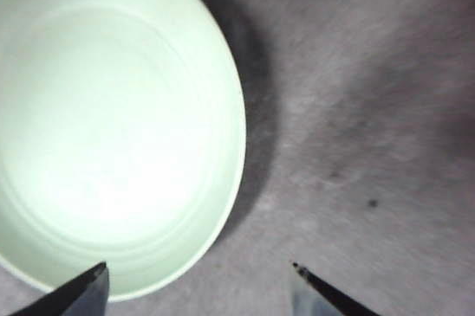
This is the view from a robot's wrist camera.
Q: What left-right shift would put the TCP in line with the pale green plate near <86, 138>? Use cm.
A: Left: 7.4 centimetres
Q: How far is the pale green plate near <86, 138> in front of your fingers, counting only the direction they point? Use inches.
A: Approx. 5.3 inches
